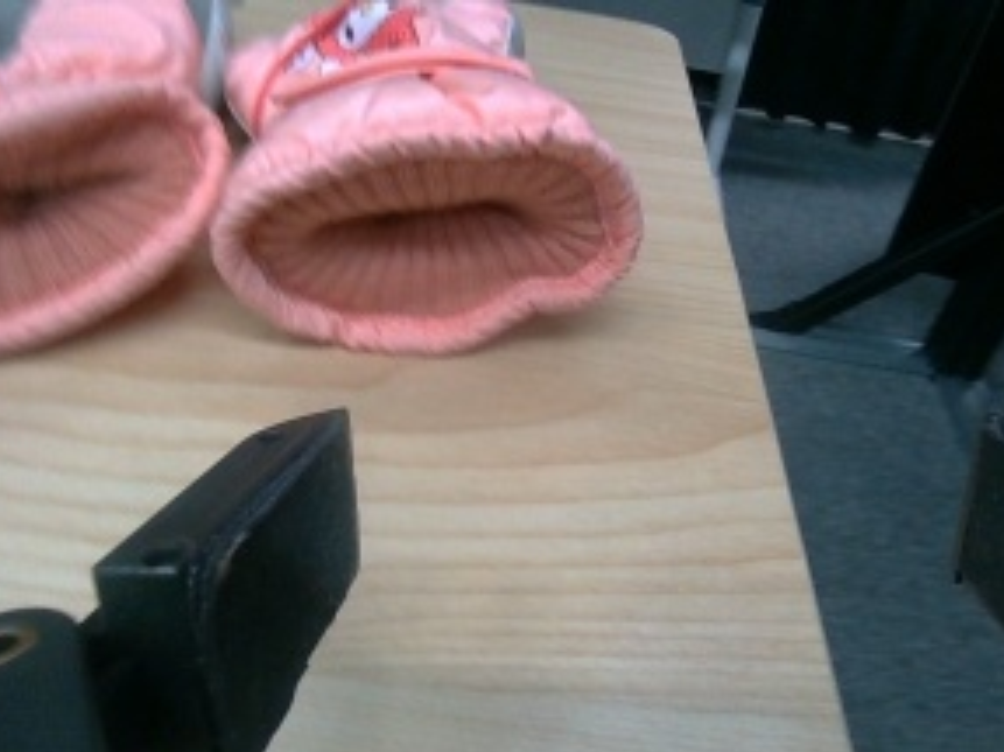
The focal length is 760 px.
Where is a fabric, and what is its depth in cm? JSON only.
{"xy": [428, 218], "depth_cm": 18.3}
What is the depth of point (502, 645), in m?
0.137
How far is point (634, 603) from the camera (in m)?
0.147
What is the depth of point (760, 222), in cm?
163.3
